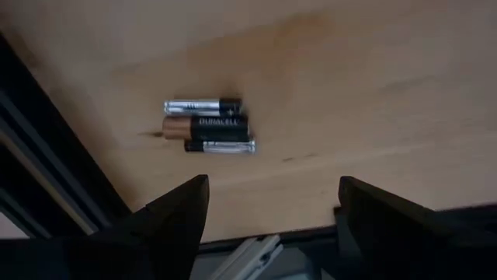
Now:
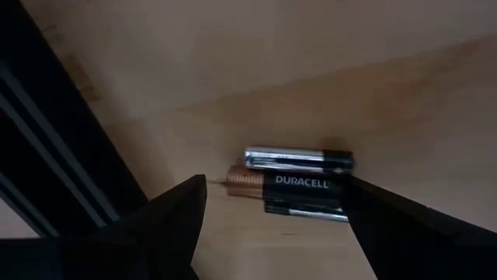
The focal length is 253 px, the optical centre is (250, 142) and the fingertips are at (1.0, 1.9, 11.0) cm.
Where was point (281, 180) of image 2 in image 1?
[203, 122]
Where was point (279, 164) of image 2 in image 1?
[190, 111]
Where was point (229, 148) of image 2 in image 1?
[154, 103]
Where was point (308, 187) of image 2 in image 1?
[224, 125]
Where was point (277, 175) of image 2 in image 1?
[200, 118]
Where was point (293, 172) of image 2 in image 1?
[205, 116]
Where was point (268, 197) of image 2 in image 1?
[196, 135]
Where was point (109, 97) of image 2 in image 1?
[47, 63]
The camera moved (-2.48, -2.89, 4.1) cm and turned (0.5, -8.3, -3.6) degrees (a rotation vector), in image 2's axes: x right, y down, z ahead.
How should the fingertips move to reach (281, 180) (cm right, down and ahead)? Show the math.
Match in image 1: (203, 122)
Lens distortion: small
With the camera's turn undone = (203, 122) rotated by (-0.5, 8.3, 3.6) degrees = (241, 123)
Parallax in y = 123 - 180 = -57 px
Pixels from centre = 123 - 142 = -19 px
Depth = (focal length × move down - pixels from centre × move ahead) / parallax = (253 × (-2.89) - (-19) × 4.1) / (-57) = (-731.17 - (-77.9)) / (-57) = -653.27 / (-57) = 11.5 cm
Right of the camera = (x - centre x) × depth / focal length = (281 - 250) × 11.5 / 253 = 1.4 cm
Down from the camera = (y - centre y) × depth / focal length = (180 - 142) × 11.5 / 253 = 1.7 cm
From the fingertips = (right, down, depth) - fingertips = (1.4, 1.7, 11.5) - (1.0, 1.9, 11.0) = (0.4, -0.2, 0.5) cm
If I closed now, would that point be between the fingertips? maybe
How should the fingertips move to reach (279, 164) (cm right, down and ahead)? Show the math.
Match in image 1: (190, 111)
Lens distortion: small
With the camera's turn undone = (190, 111) rotated by (-0.5, 8.3, 3.6) degrees = (230, 111)
Parallax in y = 111 - 164 = -53 px
Pixels from centre = 111 - 142 = -31 px
Depth = (focal length × move down - pixels from centre × move ahead) / parallax = (253 × (-2.89) - (-31) × 4.1) / (-53) = (-731.17 - (-127.1)) / (-53) = -604.07 / (-53) = 11.4 cm
Right of the camera = (x - centre x) × depth / focal length = (279 - 250) × 11.4 / 253 = 1.3 cm
Down from the camera = (y - centre y) × depth / focal length = (164 - 142) × 11.4 / 253 = 1.0 cm
From the fingertips = (right, down, depth) - fingertips = (1.3, 1.0, 11.4) - (1.0, 1.9, 11.0) = (0.3, -0.9, 0.4) cm
If I closed now, would that point be between the fingertips? maybe
